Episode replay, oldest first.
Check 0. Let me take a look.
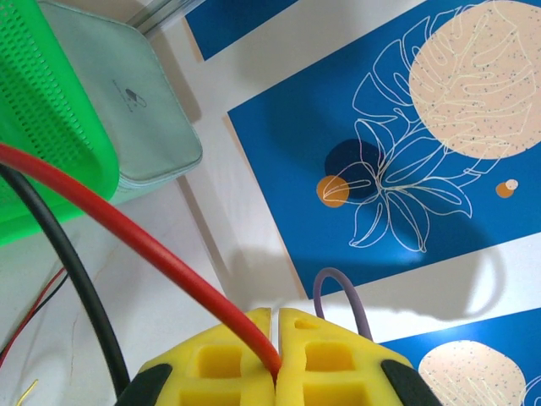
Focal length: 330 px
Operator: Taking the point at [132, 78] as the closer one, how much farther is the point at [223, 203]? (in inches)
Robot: 8.2 in.
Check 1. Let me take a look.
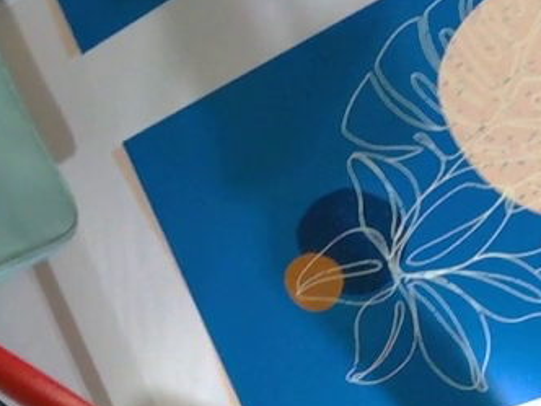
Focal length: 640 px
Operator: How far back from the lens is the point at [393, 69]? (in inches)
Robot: It's about 25.4 in away.
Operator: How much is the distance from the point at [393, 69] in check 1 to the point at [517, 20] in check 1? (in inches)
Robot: I'd say 4.6 in.
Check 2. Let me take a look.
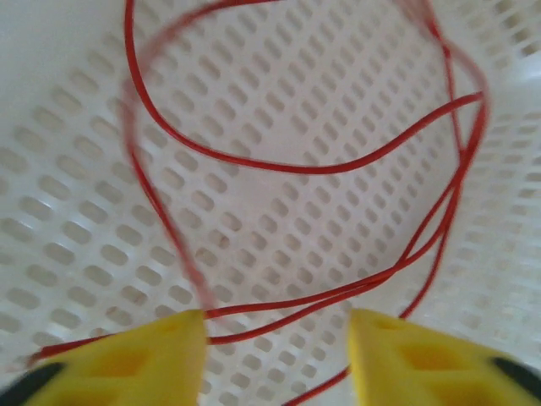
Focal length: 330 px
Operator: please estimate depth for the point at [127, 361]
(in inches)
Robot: I'd estimate 2.9 in.
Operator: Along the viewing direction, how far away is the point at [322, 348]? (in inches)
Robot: 6.6 in or so.
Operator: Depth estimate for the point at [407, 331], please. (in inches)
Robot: That's 3.0 in.
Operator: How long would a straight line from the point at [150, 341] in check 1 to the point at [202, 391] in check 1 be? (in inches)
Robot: Around 3.2 in, point to point.
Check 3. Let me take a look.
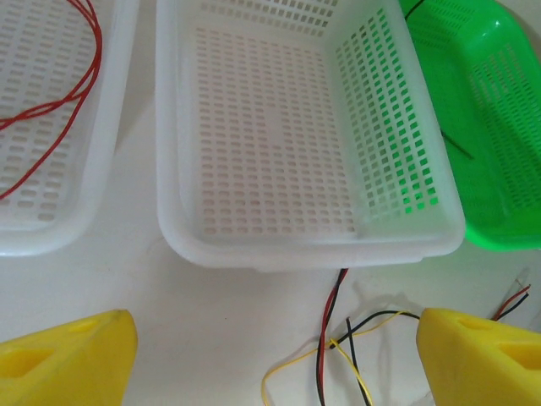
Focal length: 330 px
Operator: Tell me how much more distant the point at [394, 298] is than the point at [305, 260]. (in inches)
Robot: Approximately 5.5 in.
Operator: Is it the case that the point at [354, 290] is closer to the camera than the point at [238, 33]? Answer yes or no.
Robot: yes
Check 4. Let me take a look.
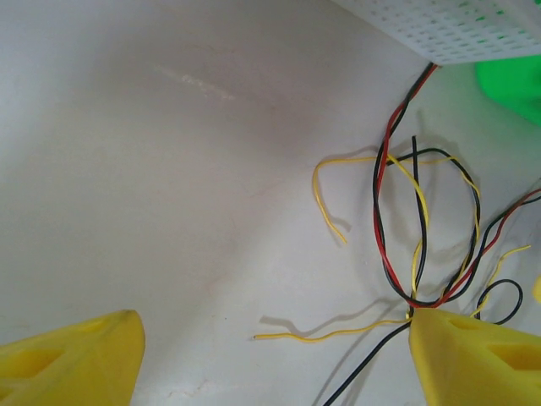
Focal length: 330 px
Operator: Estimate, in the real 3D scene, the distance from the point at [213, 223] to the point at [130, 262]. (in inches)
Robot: About 1.9 in.
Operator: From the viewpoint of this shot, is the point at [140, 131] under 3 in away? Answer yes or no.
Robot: no
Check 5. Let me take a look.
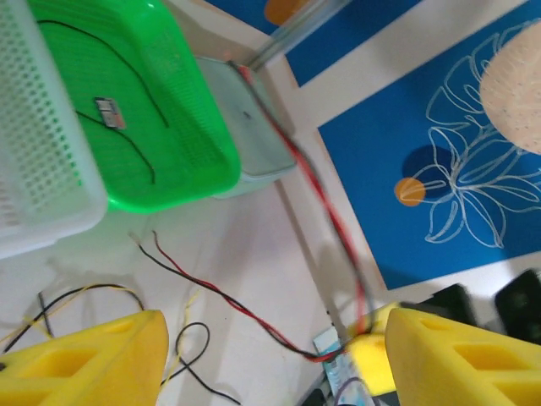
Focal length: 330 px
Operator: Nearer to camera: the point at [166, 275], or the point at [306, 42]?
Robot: The point at [166, 275] is the nearer one.
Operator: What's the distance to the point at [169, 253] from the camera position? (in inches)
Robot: The depth is 19.7 in.
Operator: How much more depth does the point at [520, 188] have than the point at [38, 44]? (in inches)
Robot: The point at [520, 188] is farther by 9.9 in.
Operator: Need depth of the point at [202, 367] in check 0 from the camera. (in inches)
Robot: About 2.7 in.
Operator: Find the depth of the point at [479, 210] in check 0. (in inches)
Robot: Roughly 21.9 in from the viewpoint.
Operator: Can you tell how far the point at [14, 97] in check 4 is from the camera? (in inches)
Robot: 5.7 in or so.
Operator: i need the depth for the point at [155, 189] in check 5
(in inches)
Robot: 20.6 in.
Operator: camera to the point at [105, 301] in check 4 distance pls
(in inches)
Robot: Maybe 6.3 in.
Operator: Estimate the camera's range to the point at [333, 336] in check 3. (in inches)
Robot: It's 12.9 in away.
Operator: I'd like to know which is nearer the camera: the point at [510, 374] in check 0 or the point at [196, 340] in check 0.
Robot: Pretty sure it's the point at [196, 340] in check 0.
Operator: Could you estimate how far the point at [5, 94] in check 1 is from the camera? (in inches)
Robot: It's roughly 23.8 in from the lens.
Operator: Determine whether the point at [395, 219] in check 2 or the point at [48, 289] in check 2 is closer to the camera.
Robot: That would be the point at [48, 289] in check 2.
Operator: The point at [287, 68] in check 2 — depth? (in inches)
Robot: 6.1 in.
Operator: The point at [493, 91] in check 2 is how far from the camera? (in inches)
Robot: Looks like 8.0 in.
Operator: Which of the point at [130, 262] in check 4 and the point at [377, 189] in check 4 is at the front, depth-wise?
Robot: Closer: the point at [130, 262] in check 4
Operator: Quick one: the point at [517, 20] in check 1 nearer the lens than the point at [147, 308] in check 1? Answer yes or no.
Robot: yes
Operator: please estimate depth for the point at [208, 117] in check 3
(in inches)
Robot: Roughly 14.0 in.
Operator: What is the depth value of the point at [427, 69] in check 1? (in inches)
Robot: Around 25.2 in.
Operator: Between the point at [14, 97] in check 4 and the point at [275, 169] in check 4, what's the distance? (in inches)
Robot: About 5.4 in.
